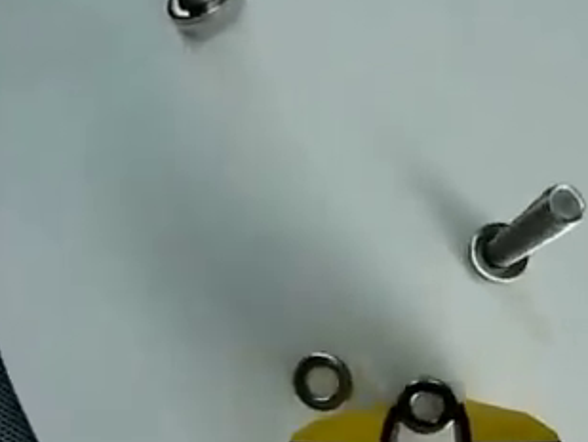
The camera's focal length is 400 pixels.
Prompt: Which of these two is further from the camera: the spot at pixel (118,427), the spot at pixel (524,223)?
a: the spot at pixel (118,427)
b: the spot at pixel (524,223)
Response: a

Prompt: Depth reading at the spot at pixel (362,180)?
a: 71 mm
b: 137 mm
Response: b

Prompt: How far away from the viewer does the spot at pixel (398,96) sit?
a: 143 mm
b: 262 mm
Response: a

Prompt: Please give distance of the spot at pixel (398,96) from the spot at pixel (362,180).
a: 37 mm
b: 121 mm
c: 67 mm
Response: a

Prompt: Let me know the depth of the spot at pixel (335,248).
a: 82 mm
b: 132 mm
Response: b

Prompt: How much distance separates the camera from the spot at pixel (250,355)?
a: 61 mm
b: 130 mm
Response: b

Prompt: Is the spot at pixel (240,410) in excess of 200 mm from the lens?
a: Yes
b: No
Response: b

